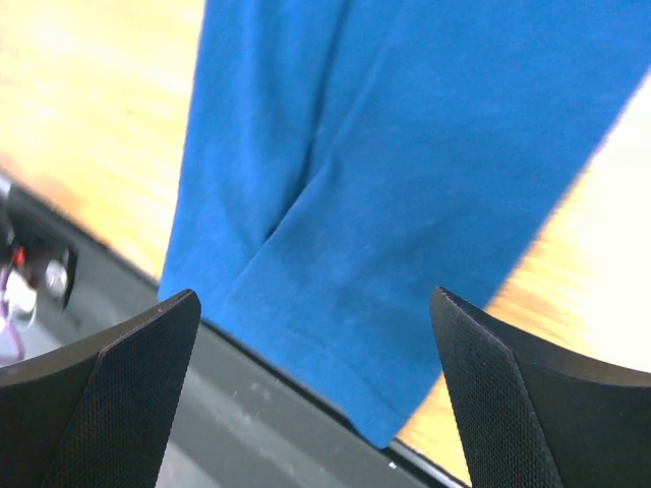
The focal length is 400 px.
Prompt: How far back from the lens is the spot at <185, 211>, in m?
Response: 0.274 metres

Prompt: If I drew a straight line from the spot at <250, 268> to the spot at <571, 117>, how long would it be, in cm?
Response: 18.9 centimetres

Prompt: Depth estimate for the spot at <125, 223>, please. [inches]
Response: 12.3 inches

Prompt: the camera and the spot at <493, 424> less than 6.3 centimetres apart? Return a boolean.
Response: false

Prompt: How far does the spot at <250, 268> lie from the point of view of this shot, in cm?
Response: 25.6 centimetres

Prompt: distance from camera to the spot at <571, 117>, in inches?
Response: 6.4 inches

